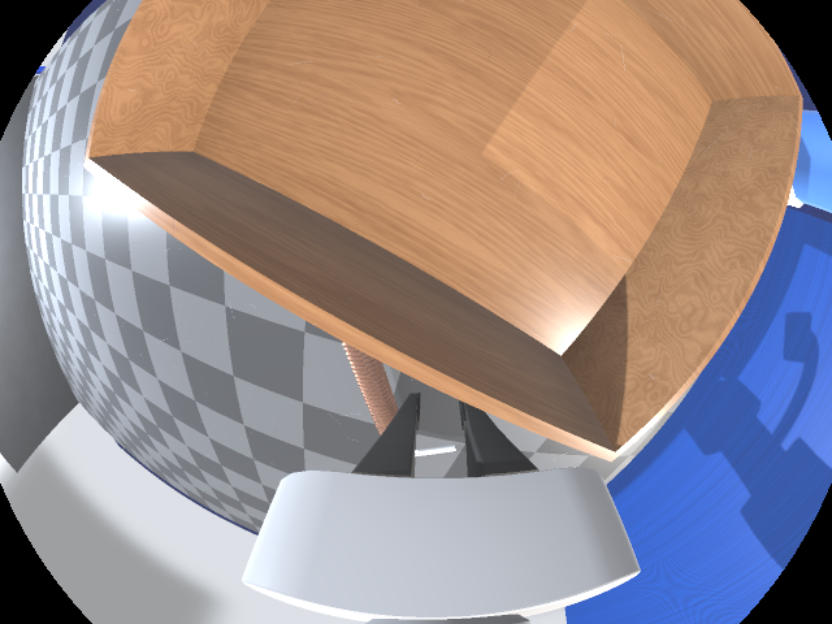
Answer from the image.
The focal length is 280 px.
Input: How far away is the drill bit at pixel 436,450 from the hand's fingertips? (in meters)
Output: My estimate: 0.063 meters.
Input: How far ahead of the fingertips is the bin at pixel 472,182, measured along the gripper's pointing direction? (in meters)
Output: About 0.010 meters along the axis.
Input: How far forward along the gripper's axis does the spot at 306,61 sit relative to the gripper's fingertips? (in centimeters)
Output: Around 1.1 centimeters forward.
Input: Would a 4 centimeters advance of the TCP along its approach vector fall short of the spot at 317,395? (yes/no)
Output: no
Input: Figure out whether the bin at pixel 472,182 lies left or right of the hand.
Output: Confirmed: right.
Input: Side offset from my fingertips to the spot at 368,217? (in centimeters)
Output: Something like 3.3 centimeters left.
